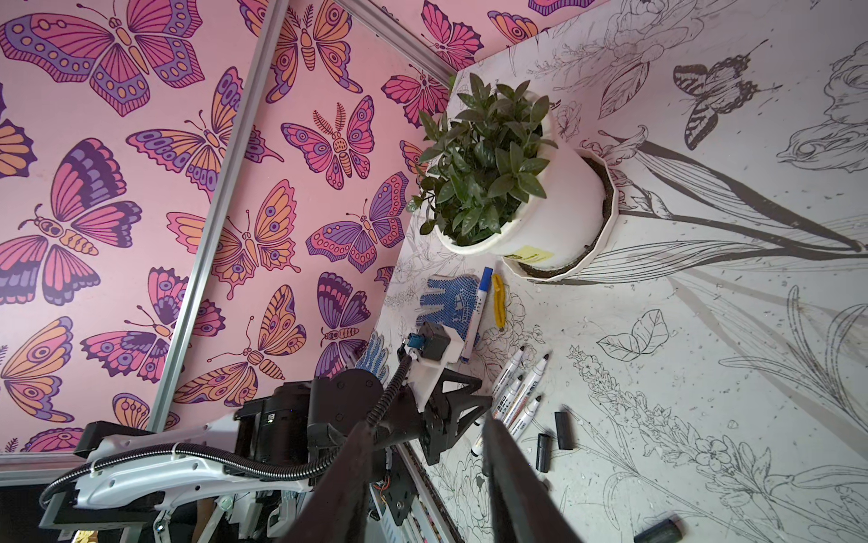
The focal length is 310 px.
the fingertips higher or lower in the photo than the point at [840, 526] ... higher
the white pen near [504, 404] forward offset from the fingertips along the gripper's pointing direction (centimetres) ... 21
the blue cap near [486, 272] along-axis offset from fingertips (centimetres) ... 34
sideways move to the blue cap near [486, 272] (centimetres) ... 10 right
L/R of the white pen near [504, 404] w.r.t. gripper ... right
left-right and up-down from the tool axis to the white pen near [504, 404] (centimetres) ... 10 right, then 24 down
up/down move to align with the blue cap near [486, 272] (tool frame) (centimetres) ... 13 down
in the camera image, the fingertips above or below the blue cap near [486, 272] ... below
